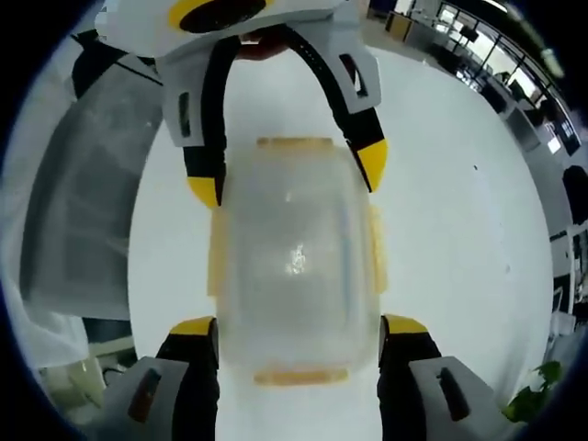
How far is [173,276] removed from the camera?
0.182m

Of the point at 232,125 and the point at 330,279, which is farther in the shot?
the point at 232,125

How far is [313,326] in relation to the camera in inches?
5.81

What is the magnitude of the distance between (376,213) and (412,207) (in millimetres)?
56

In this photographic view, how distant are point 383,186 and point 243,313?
0.208 meters

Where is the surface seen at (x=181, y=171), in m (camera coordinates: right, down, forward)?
(-0.153, -0.073, 0.220)

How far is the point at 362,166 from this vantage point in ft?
0.382

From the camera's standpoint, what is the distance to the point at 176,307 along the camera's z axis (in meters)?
0.173

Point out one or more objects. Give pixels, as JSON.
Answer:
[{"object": "yellow side latches", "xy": [217, 257]}]

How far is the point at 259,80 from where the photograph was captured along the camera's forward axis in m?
0.283

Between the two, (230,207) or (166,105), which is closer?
(166,105)

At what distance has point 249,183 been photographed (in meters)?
0.165

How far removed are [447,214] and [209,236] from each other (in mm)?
310

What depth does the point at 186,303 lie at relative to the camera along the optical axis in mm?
175

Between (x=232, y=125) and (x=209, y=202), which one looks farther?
(x=232, y=125)

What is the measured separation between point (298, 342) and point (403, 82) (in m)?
0.538

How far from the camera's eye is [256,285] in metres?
0.150

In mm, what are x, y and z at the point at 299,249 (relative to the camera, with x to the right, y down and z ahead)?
(2, 20, 161)
